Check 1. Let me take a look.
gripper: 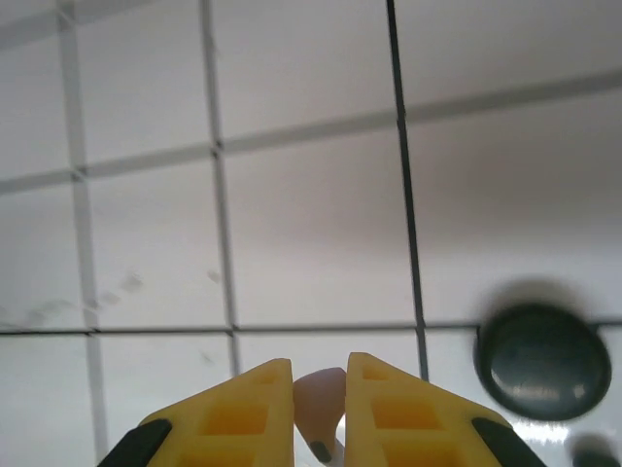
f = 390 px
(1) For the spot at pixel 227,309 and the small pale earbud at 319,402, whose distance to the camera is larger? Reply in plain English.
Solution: Looks like the spot at pixel 227,309.
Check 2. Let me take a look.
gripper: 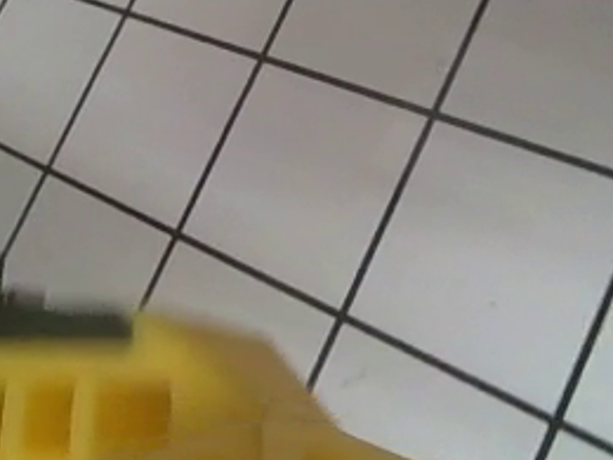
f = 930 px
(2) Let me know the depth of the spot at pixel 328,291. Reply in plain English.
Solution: Depth: 0.428 m.
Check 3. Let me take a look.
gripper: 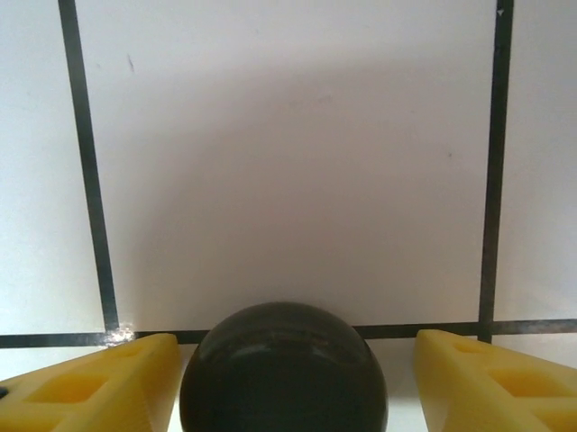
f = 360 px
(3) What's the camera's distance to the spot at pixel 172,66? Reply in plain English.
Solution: Looks like 0.083 m.
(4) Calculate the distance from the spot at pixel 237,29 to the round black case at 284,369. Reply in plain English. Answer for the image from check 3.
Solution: Somewhere around 0.077 m.
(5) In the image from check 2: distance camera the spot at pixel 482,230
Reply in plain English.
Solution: Approximately 0.405 m.
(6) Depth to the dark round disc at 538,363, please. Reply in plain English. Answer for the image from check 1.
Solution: Roughly 0.153 m.
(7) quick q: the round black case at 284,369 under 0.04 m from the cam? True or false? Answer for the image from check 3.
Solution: False
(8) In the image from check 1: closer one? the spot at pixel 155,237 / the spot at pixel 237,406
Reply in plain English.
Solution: The spot at pixel 237,406, I think.
